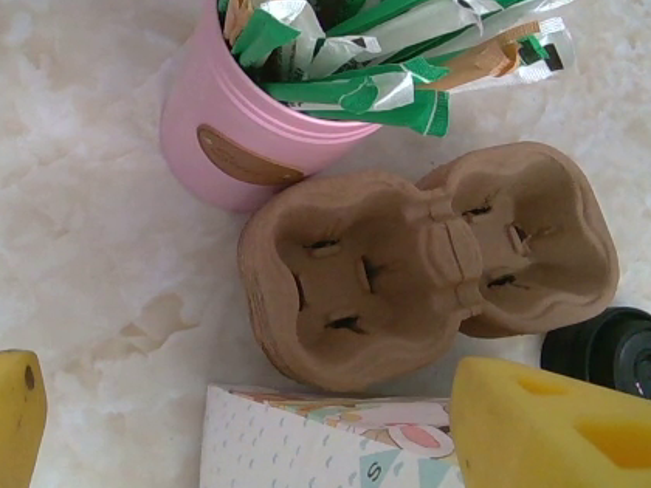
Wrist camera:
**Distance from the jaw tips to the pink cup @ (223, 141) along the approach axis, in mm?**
202 mm

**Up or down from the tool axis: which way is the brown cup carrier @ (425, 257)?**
Down

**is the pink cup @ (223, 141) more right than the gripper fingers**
No

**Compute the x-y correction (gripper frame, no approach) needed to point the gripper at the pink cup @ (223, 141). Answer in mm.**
12 mm to the left, 50 mm down

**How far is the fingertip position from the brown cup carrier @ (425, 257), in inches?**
9.8 in

